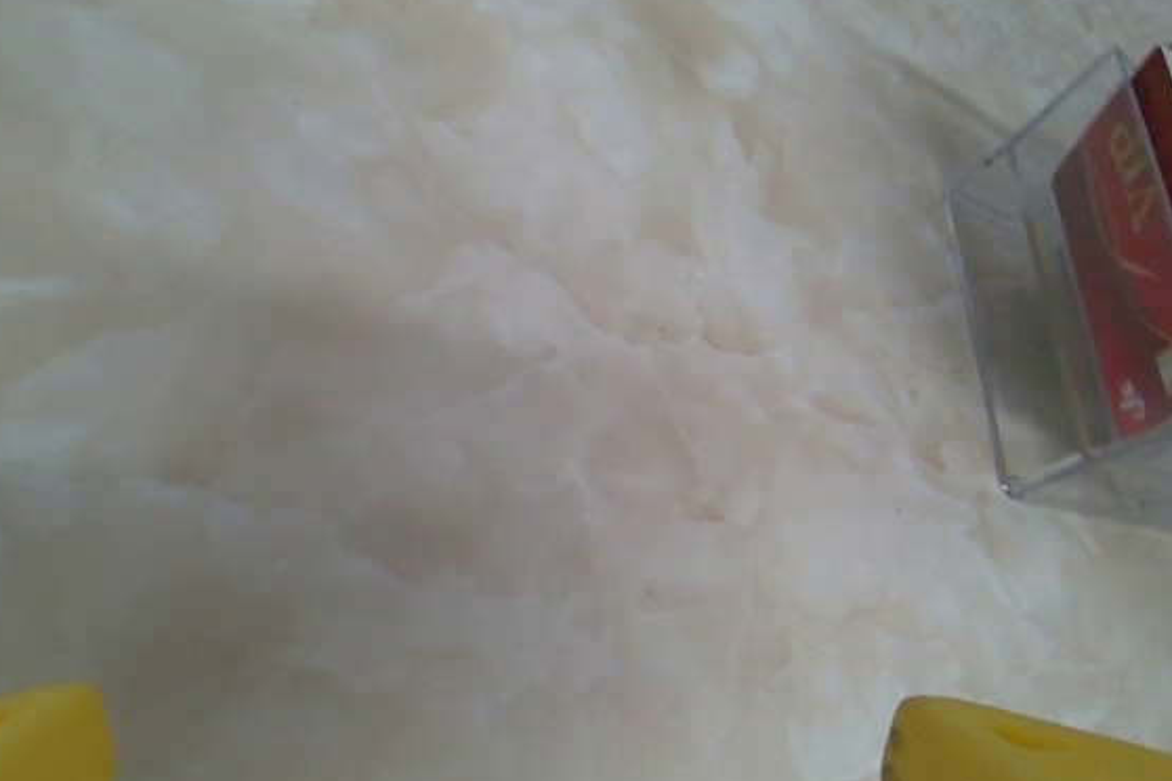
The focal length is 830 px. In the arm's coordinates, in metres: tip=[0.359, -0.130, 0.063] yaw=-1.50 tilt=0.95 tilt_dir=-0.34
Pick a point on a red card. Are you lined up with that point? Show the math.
Red card: at (1126, 236)
Where the gripper would land if it went straight down: (350, 740)
Gap right in the picture ≈ 0.177 m
Gap up in the picture ≈ 0.123 m
Picture right, in the arm's axes = (cos(yaw), sin(yaw)) = (cos(-1.50), sin(-1.50)) = (0.071, -0.997)
Picture up, in the arm's axes = (-sin(yaw), cos(yaw)) = (0.997, 0.071)
Move = gap right × picture right + gap up × picture up = 0.177 × (0.071, -0.997) + 0.123 × (0.997, 0.071) = (0.135, -0.168) m
New position = tip + move = (0.359, -0.130) + (0.135, -0.168) = (0.494, -0.298) m
Length of the move = √(0.135² + (-0.168)²) = 0.216 m
Lined up (within 0.02 m)? 0.216 ≥ 0.02, so no
